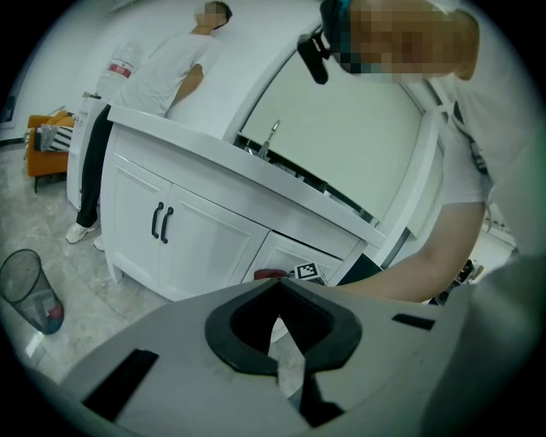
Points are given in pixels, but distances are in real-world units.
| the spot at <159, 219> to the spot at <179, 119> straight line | 72.7 cm |
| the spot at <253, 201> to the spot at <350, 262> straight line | 39.5 cm |
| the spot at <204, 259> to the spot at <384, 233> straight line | 148.8 cm |
